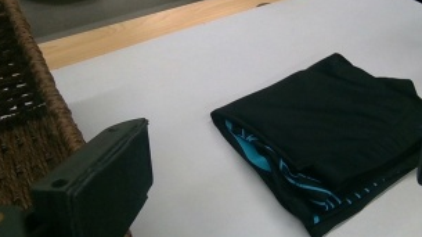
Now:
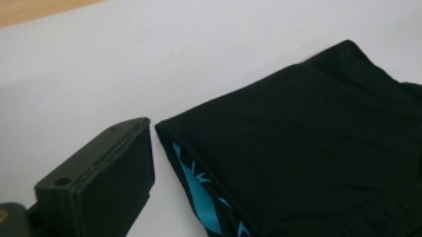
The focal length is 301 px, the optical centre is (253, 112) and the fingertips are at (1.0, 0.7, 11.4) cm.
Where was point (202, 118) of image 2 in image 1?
[243, 105]
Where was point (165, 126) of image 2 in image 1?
[220, 112]
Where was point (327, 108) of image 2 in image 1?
[327, 94]
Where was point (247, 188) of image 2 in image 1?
[282, 140]
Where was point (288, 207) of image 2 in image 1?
[310, 149]
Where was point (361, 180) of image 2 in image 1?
[355, 134]
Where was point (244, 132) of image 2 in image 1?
[274, 110]
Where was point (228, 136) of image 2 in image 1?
[264, 113]
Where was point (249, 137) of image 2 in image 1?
[278, 113]
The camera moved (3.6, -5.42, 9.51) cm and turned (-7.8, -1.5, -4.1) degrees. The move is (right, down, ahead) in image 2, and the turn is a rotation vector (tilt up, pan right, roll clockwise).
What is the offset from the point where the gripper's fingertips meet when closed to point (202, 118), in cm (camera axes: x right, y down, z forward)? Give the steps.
Match in image 1: (243, 105)
Lens distortion: small
With the camera's turn undone = (243, 105) rotated by (7.8, 1.5, 4.1) degrees = (253, 63)
Disparity in y = 63 - 118 = -55 px
Pixels from centre = 63 - 112 = -49 px
Depth = (focal length · move down - pixels from centre · move ahead) / disparity = (301 · (-5.42) - (-49) · 9.51) / (-55) = (-1631.42 - (-465.99)) / (-55) = -1165.43 / (-55) = 21.2 cm
Right of the camera = (x - centre x) · depth / focal length = (202 - 253) · 21.2 / 301 = -3.6 cm
Down from the camera = (y - centre y) · depth / focal length = (118 - 112) · 21.2 / 301 = 0.4 cm
Offset = (right, down, depth) - fingertips = (-3.6, 0.4, 21.2) - (1.0, 0.7, 11.4) = (-4.6, -0.3, 9.8) cm
Is that point where the fingertips would close? no
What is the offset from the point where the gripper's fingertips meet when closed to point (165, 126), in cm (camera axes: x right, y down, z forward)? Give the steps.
Match in image 1: (220, 112)
Lens distortion: small
With the camera's turn undone = (220, 112) rotated by (7.8, 1.5, 4.1) degrees = (229, 69)
Disparity in x = 229 - 165 = 64 px
Pixels from centre = 229 - 253 = -24 px
Depth = (focal length · move right - pixels from centre · move ahead) / disparity = (301 · 3.6 - (-24) · 9.51) / 64 = (1083.6 - (-228.24)) / 64 = 1311.84 / 64 = 20.5 cm
Right of the camera = (x - centre x) · depth / focal length = (165 - 253) · 20.5 / 301 = -6.0 cm
Down from the camera = (y - centre y) · depth / focal length = (126 - 112) · 20.5 / 301 = 1.0 cm
Offset = (right, down, depth) - fingertips = (-6.0, 1.0, 20.5) - (1.0, 0.7, 11.4) = (-7.0, 0.3, 9.1) cm
Is that point where the fingertips would close? no
